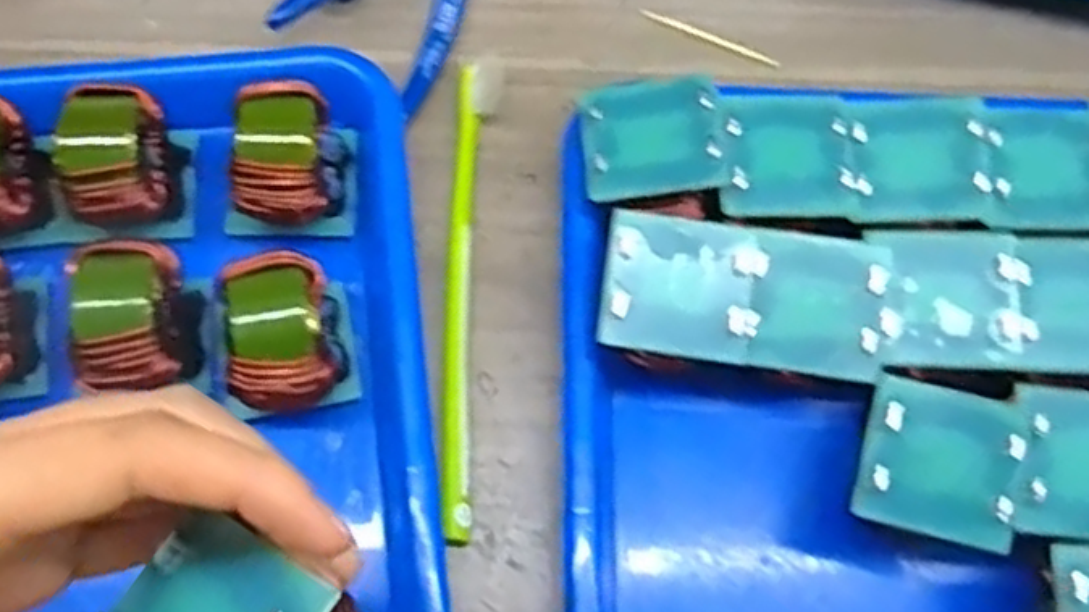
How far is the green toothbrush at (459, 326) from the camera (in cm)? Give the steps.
Edge pixels: (481, 59), (447, 542)
Actual size across the view ≈ 18.0 cm
Size in the image = √((481 − 447)² + (542 − 59)²) = 484 px
Focal length ≈ 1010 px
Distance from the camera = focal length × actual size ÷ size in the image = 1010 × 18.0 ÷ 484 = 37.6 cm
